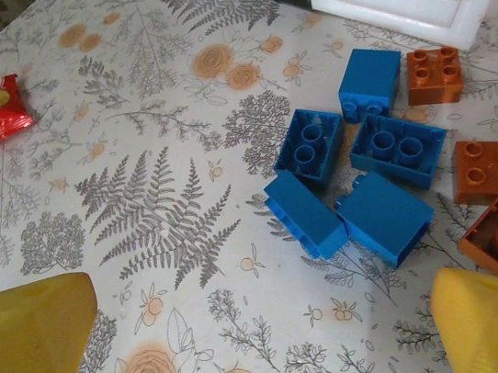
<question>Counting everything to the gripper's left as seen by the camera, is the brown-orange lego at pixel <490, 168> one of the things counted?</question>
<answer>No</answer>
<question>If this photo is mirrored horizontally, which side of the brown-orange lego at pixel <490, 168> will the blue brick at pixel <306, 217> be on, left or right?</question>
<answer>Right</answer>
